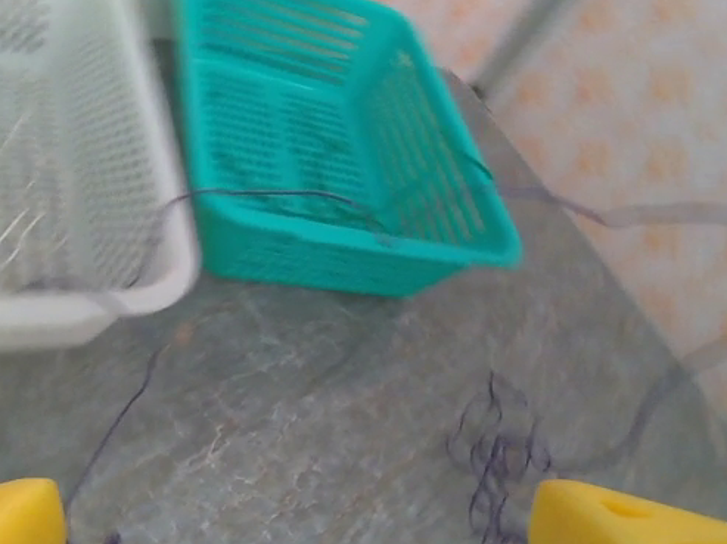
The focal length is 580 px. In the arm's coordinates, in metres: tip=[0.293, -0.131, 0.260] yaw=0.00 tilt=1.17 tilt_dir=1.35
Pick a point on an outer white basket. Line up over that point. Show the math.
Outer white basket: pixel (2, 165)
Going straight down, the gripper lands: below the picture
Gap right in the picture ≈ -0.111 m
Gap up in the picture ≈ 0.299 m
Picture right, in the arm's axes = (cos(yaw), sin(yaw)) = (cos(0.00), sin(0.00)) = (1.000, 0.000)
Picture up, in the arm's axes = (-sin(yaw), cos(yaw)) = (0.000, 1.000)
Move = gap right × picture right + gap up × picture up = -0.111 × (1.000, 0.000) + 0.299 × (0.000, 1.000) = (-0.111, 0.299) m
Target = tip + move = (0.293, -0.131) + (-0.111, 0.299) = (0.182, 0.168) m
Length of the move = √((-0.111)² + 0.299²) = 0.319 m
Already lined up (within 0.02 m)? 0.319 ≥ 0.02, so no
